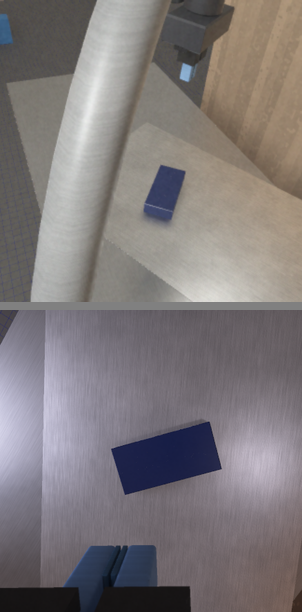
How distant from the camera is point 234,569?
15.58 inches

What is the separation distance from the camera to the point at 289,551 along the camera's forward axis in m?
0.385

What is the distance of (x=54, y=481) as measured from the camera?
1.332 feet

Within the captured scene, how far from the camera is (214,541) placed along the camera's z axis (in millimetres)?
394

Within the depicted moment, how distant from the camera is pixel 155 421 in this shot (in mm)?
383

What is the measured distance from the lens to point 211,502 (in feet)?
1.273

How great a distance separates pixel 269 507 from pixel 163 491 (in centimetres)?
14.1

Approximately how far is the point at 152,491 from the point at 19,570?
0.217 metres

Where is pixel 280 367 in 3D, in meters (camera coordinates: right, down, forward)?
(0.160, -0.115, 0.359)

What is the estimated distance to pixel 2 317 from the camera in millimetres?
1319

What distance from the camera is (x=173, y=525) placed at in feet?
1.302

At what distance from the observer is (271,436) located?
0.370m

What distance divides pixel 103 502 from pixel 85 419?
0.365 feet

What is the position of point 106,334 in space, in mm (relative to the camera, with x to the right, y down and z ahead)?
(-54, -156, 376)

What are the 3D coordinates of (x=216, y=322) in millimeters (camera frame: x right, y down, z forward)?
(79, -168, 361)
